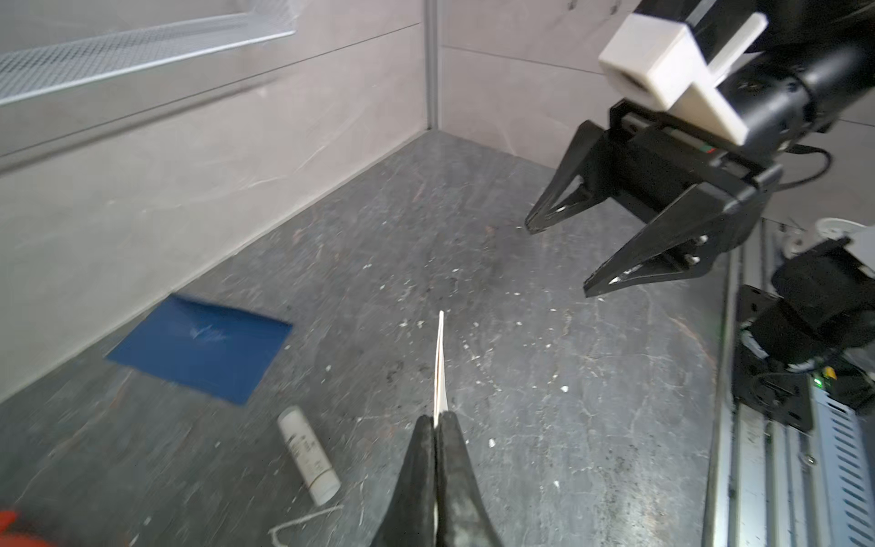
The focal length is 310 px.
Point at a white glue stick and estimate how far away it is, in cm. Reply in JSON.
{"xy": [310, 457], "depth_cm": 31.0}
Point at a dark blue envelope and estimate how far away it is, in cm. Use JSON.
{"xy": [203, 348], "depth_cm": 41.7}
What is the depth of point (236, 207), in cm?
54.3
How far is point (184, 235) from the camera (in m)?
0.495
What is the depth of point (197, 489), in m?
0.314
